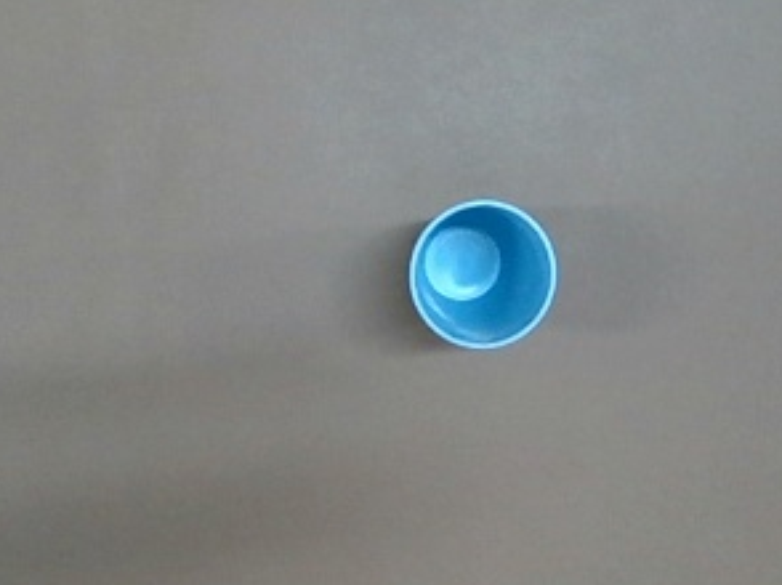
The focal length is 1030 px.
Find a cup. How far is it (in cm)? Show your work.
Location: (485, 264)
Endpoints: (484, 200), (484, 349)
Apparent span = 349 − 200 = 149 px
Actual span ≈ 8.9 cm
Depth = focal length × actual span ÷ apparent span = 1030 × 8.9 ÷ 149 = 61.5 cm
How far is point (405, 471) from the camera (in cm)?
66.9
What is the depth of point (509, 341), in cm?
60.3
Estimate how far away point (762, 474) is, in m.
0.67
